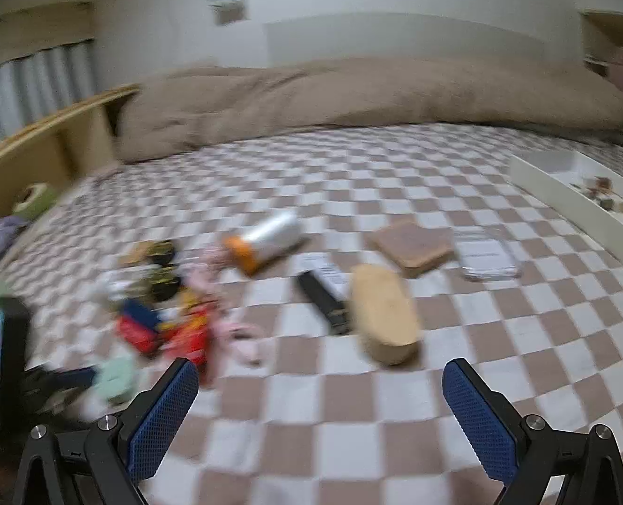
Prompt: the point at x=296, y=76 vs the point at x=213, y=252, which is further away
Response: The point at x=296, y=76

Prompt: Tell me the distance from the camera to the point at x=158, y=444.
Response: Around 6.8 centimetres

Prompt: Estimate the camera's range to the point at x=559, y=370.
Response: Around 14.6 centimetres

